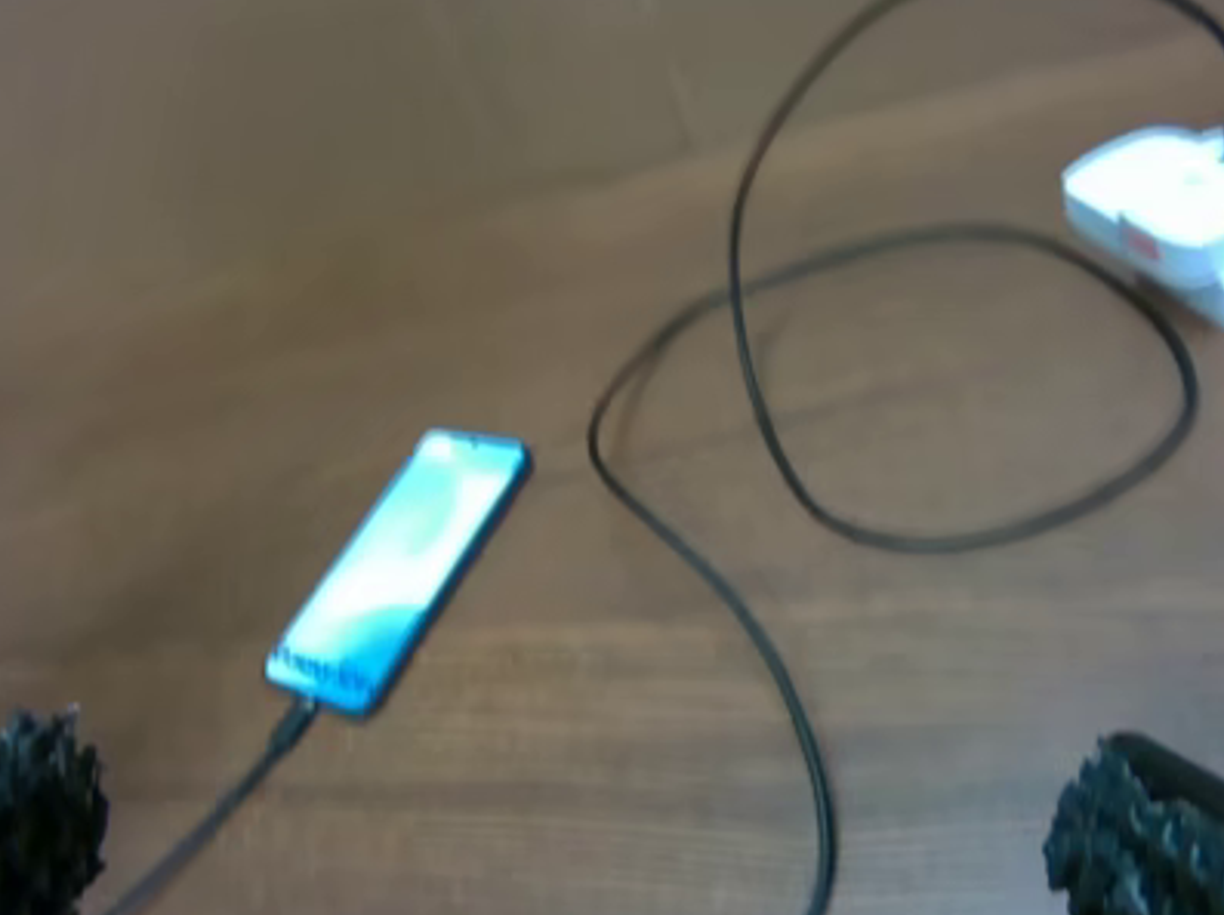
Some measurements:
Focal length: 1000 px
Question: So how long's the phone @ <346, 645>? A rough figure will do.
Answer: about 158 millimeters

